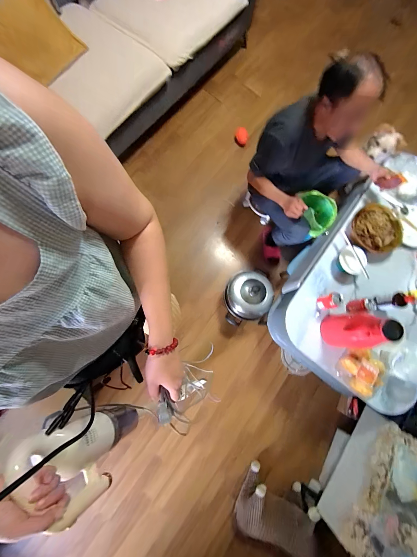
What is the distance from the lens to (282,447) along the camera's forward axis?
1511 millimetres

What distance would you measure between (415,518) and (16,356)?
4.449 ft

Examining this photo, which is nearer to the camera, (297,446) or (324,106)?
(324,106)

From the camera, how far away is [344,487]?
1.13 m

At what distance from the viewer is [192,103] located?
71.44 inches

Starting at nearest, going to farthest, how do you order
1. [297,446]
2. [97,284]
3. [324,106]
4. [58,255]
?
[58,255] < [97,284] < [324,106] < [297,446]

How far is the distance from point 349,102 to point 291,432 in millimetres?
1768

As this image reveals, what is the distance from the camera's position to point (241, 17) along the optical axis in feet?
5.14

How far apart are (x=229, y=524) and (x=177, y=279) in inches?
57.91

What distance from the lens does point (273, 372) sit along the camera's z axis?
58.65 inches

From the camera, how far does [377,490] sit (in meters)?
0.95

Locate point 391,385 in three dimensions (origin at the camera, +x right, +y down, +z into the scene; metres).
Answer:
(0.833, 0.486, 1.078)

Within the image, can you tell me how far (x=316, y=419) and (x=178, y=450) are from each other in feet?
2.90

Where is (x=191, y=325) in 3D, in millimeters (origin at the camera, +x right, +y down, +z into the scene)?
(-110, 298, 1504)

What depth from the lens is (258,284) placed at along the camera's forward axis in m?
1.32

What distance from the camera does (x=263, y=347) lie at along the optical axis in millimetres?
1527

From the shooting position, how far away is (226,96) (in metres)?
1.85

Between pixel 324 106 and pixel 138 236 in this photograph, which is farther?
pixel 324 106

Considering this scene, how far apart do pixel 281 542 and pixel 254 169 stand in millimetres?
1894

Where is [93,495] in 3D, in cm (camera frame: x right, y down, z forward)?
(-20.7, 38.9, 42.4)

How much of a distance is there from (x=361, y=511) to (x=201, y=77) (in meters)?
2.55

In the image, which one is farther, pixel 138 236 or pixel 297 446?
pixel 297 446

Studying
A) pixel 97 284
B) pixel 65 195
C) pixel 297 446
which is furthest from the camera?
pixel 297 446
